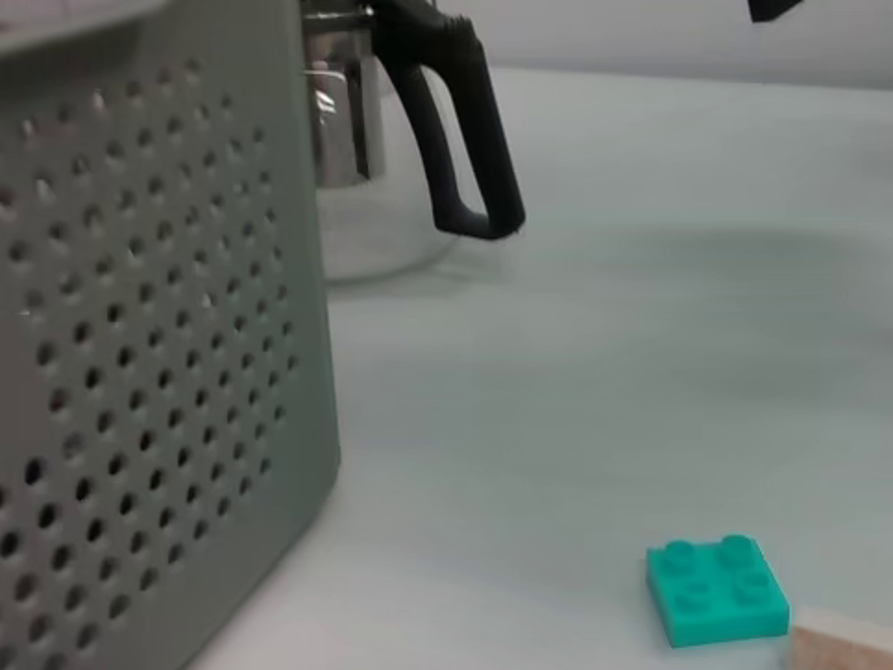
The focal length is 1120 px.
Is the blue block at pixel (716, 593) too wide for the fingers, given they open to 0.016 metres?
yes

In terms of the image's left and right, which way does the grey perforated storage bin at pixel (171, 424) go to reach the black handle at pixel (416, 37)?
right

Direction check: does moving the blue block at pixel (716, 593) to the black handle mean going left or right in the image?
left

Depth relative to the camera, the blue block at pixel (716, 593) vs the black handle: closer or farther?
closer

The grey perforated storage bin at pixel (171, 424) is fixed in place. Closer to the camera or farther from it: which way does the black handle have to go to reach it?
closer

